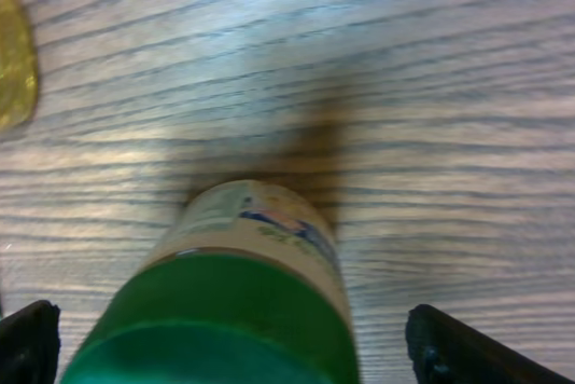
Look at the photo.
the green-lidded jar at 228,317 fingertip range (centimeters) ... 3.0
